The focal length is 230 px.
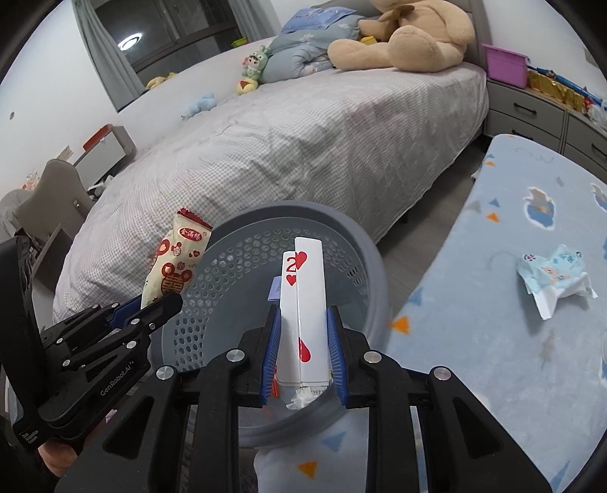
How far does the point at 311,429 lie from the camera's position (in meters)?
0.123

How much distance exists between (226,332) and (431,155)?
73.3 cm

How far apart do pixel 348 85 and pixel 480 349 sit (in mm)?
652

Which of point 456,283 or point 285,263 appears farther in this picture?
point 456,283

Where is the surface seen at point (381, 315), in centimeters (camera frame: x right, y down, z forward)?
(5.4, 4.3, 15.2)

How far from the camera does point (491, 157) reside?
0.263 meters

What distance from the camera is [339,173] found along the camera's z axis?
17.51 inches

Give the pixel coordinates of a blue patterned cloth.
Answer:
[512,341]

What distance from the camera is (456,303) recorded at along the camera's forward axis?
16.3 centimetres

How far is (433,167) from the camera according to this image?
2.127 feet

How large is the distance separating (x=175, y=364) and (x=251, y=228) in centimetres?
19.9

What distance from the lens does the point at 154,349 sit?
20.2 cm

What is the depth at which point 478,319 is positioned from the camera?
14.6 centimetres

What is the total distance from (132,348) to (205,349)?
0.213m

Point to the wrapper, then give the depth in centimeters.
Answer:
[178,262], 16.3 centimeters

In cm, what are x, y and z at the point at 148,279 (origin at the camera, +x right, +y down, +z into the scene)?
(-12.4, 2.0, 15.5)

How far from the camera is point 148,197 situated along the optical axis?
372 millimetres

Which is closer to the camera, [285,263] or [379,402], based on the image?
[379,402]

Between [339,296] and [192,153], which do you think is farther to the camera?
[192,153]
